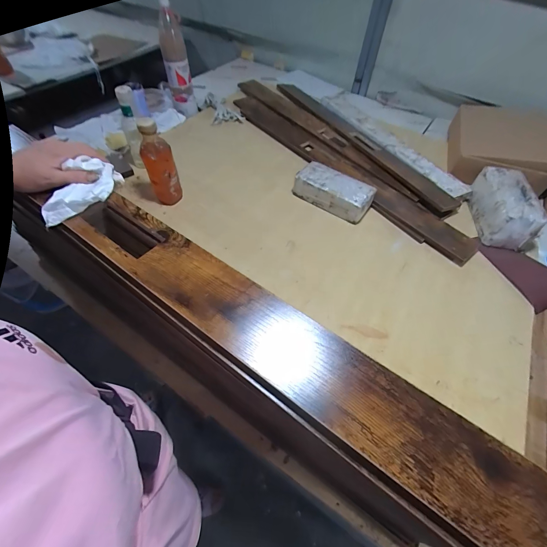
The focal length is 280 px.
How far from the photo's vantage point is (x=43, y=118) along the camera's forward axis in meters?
1.214

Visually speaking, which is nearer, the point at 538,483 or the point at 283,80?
the point at 538,483

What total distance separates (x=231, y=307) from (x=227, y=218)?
1.635ft

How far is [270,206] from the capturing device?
819mm

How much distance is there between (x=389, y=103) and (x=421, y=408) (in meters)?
1.317

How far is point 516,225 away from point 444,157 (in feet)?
1.626

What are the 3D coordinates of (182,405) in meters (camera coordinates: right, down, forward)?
(-0.359, 0.521, 1.106)

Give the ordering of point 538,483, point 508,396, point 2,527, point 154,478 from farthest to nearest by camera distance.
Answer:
point 508,396
point 154,478
point 538,483
point 2,527

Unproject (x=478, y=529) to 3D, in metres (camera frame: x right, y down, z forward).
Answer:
(0.158, 0.198, 0.216)

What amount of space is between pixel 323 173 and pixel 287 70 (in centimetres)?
89.3

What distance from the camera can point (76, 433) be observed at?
23.1 cm

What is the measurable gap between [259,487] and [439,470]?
105.9 centimetres

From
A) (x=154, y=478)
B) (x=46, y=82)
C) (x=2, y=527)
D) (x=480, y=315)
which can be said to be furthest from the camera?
(x=46, y=82)

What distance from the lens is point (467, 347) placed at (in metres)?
0.555

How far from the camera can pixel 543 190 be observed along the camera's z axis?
31.76 inches

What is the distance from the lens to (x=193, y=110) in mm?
1042

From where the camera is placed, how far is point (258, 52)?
1.538 metres

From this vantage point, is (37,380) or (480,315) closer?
(37,380)

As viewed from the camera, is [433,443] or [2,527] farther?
[433,443]

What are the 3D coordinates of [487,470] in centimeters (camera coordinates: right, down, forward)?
(18.3, 16.8, 24.0)

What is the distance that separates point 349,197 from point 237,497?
1.126 metres

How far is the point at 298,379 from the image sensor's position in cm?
27.7

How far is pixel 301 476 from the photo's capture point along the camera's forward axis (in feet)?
1.368
